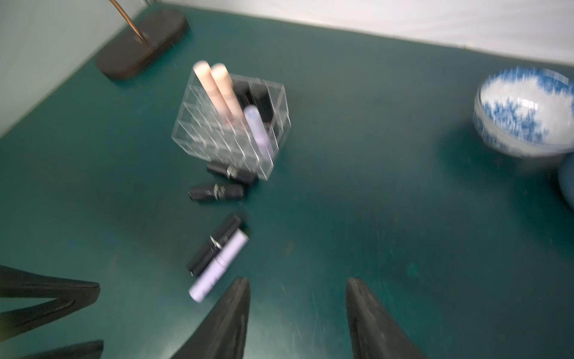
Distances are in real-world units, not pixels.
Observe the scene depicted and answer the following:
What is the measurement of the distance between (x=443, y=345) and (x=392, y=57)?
0.406 metres

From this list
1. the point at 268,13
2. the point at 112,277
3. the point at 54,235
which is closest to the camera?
the point at 112,277

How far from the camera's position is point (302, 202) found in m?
0.275

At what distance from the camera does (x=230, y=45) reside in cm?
44.4

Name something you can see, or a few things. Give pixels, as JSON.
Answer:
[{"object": "clear organizer", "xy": [232, 124]}]

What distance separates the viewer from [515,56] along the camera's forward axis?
0.351 meters

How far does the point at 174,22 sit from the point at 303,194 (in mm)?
494

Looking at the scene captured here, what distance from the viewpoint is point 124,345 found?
0.741 feet

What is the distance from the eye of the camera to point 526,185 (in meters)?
0.257

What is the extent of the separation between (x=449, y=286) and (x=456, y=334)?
40 millimetres

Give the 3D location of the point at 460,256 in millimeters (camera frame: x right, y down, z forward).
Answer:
(191, 88, 231)

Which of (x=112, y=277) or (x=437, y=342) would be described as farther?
(x=112, y=277)

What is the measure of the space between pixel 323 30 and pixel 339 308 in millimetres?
479

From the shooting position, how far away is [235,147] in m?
0.323

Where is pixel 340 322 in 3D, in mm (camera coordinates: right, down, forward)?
(51, 147, 215)

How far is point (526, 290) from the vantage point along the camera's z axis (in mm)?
211

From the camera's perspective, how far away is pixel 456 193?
0.858 feet

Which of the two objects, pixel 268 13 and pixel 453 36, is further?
pixel 268 13
